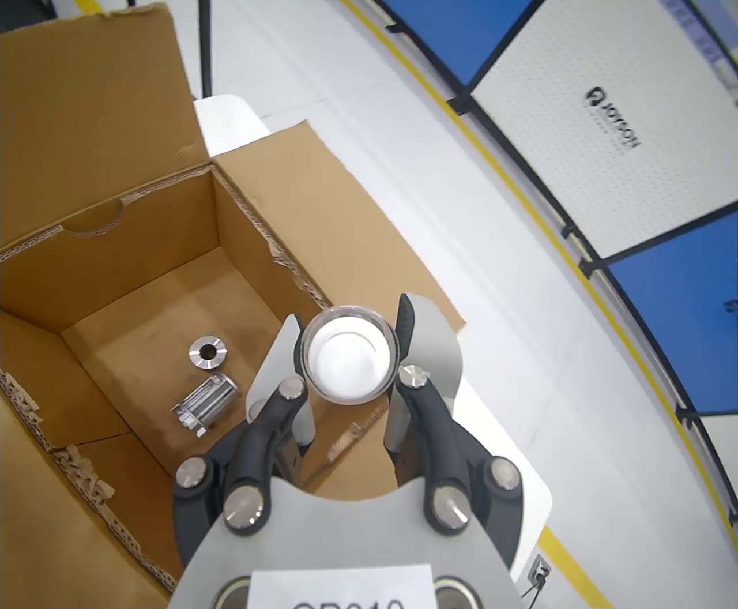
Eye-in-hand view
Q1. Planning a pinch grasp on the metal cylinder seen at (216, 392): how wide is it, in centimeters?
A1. Approximately 3.8 cm.

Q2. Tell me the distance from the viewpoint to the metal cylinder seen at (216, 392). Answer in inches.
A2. Maybe 12.5 in.

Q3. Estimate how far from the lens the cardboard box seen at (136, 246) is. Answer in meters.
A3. That's 0.294 m.

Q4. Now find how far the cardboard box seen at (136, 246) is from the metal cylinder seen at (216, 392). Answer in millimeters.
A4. approx 185 mm

